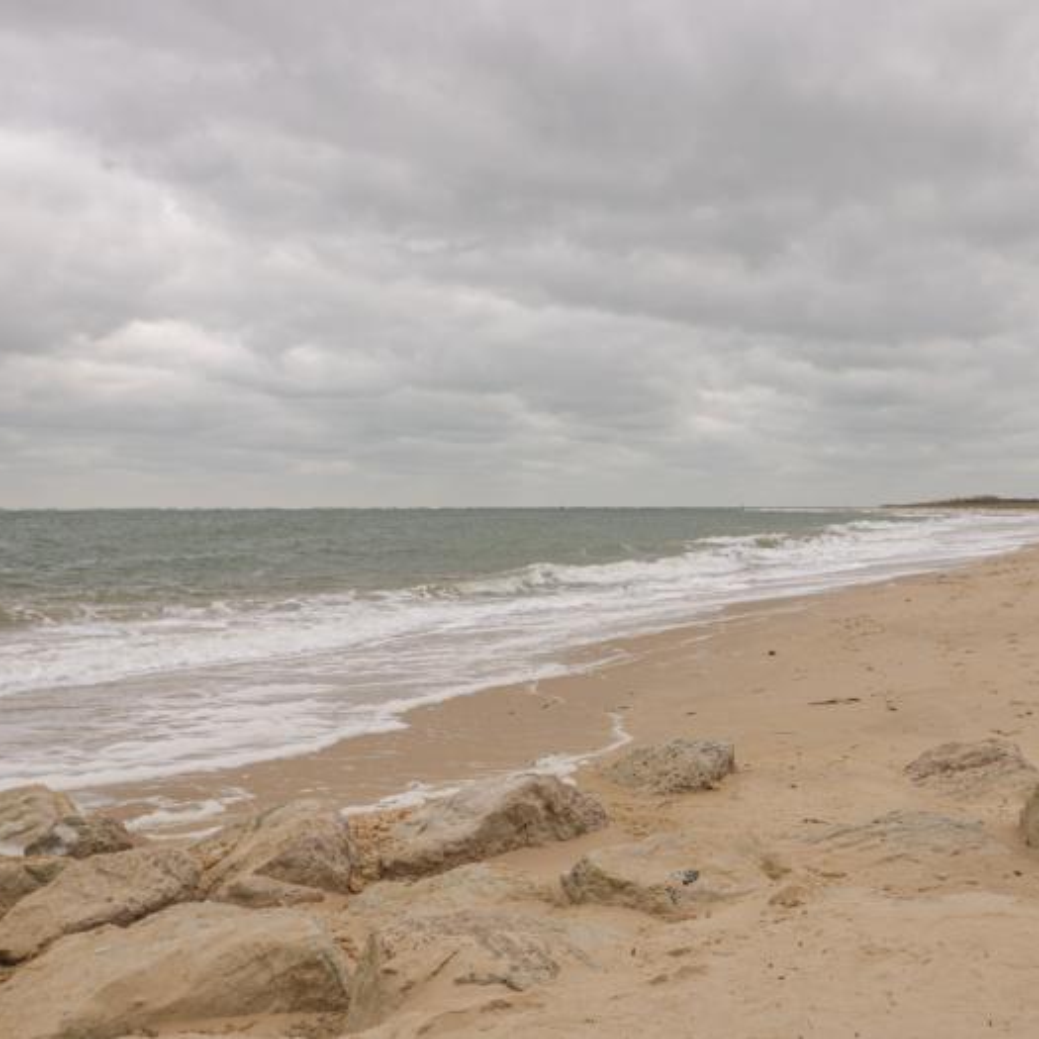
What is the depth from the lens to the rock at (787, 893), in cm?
444.1
